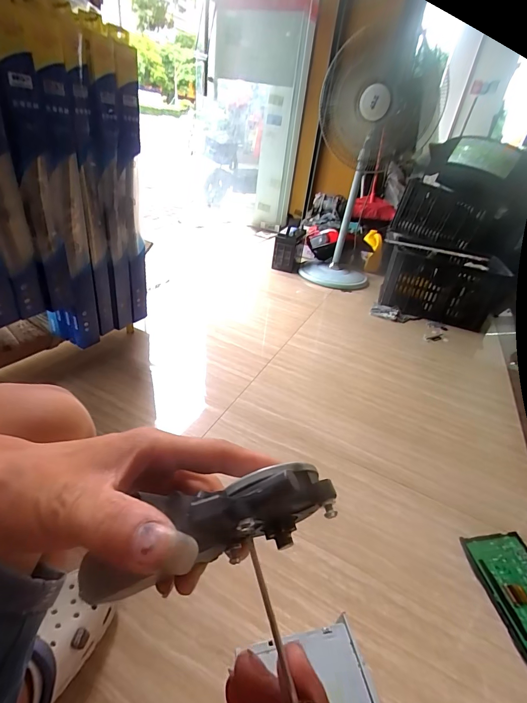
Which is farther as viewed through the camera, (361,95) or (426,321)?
(426,321)

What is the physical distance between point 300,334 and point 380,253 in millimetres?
1015

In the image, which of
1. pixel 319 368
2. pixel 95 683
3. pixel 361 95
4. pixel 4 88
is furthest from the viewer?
pixel 361 95

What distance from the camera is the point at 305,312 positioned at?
150.7cm

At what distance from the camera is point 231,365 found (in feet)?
3.713

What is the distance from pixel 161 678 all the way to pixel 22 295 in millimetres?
721

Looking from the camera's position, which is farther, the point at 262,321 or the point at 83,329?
the point at 262,321

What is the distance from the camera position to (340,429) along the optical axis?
0.913m

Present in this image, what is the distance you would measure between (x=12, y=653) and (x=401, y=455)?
0.812 m

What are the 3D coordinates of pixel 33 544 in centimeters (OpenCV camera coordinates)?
(-10.8, 9.0, 16.0)

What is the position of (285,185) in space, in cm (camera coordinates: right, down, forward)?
(16.5, -123.1, 253.0)

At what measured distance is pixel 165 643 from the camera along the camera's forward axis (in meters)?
0.515

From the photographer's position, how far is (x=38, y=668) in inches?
16.31

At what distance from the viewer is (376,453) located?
861 millimetres

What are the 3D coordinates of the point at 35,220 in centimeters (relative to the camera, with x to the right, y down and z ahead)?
(-45.2, -26.1, 67.9)

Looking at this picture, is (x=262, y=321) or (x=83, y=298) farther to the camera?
(x=262, y=321)

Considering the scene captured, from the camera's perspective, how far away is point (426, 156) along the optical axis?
7.197 feet

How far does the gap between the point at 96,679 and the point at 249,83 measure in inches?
110.72

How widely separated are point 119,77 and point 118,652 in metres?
1.010

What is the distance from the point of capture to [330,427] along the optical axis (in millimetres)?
915

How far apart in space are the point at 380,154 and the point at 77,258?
1.333 meters

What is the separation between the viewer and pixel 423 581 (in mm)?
615

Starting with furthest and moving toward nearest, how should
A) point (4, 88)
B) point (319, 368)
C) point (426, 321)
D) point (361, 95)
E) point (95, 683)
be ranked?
point (426, 321), point (361, 95), point (319, 368), point (4, 88), point (95, 683)
